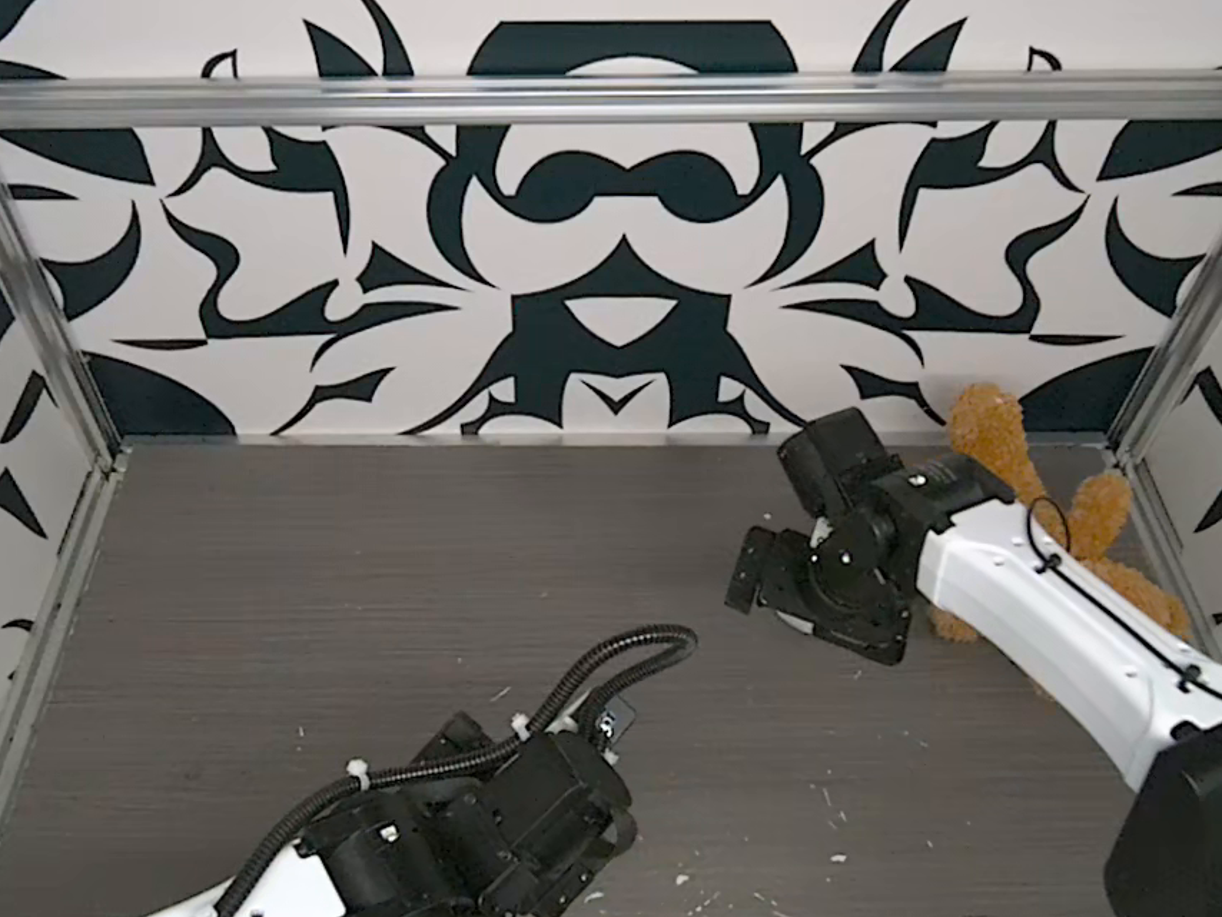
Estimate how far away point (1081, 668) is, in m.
0.552
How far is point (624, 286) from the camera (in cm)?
113.3
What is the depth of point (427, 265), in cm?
111.4
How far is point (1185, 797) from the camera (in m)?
0.483
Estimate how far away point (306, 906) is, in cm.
49.8
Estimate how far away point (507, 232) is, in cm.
107.6
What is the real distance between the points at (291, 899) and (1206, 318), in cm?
109.1
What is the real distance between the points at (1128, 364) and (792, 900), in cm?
74.3
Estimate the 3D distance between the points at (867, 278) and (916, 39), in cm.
25.3
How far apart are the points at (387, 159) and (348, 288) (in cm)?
16.0
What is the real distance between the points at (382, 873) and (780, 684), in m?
0.609
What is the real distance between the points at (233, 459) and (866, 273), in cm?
73.6
